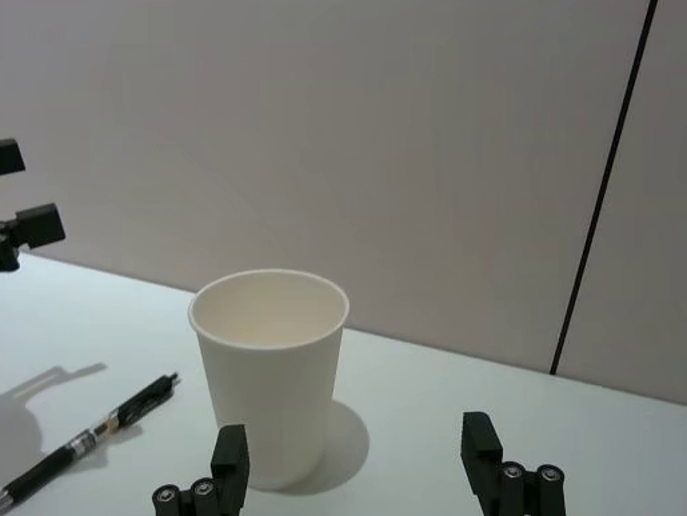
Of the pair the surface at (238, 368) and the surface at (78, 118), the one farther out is the surface at (78, 118).
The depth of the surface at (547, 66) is 33.6 cm.
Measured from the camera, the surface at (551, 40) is 33.0 cm away.
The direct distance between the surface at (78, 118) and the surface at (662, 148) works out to 48.0 cm.
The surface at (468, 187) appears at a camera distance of 38.7 cm.
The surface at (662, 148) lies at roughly 33.1 cm from the camera.
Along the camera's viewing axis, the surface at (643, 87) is 32.2 cm out.
